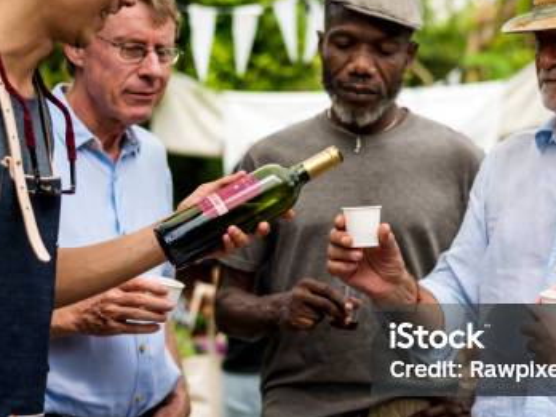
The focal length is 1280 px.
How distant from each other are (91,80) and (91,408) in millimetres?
984

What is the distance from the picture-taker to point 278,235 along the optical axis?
4.20 m

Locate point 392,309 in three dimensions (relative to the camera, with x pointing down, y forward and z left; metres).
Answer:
(0.29, 3.66, -0.33)

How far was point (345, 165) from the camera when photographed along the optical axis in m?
4.22

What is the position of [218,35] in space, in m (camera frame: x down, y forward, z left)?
(-1.67, 12.46, 0.58)

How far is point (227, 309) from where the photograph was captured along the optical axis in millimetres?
4185

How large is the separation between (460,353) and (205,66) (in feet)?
22.1

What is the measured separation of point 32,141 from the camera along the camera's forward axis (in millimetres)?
2494

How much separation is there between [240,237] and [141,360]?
82cm

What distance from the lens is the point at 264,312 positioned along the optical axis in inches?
159

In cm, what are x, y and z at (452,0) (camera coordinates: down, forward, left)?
(-256, 1584, -216)

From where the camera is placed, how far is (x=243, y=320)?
4.11 meters

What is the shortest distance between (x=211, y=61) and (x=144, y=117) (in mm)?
8439

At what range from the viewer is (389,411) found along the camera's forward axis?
13.4 feet

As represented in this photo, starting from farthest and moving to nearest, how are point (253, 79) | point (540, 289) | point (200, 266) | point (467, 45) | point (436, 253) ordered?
point (467, 45) > point (253, 79) > point (200, 266) > point (436, 253) > point (540, 289)

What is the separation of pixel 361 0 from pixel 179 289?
1.36m

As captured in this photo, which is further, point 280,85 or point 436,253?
point 280,85

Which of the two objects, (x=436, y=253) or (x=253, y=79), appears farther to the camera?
(x=253, y=79)

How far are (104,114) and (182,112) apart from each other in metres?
7.26

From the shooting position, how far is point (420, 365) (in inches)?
163

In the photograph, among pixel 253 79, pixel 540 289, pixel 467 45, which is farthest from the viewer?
pixel 467 45

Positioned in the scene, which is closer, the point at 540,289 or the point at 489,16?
the point at 540,289

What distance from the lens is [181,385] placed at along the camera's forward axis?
3854 millimetres
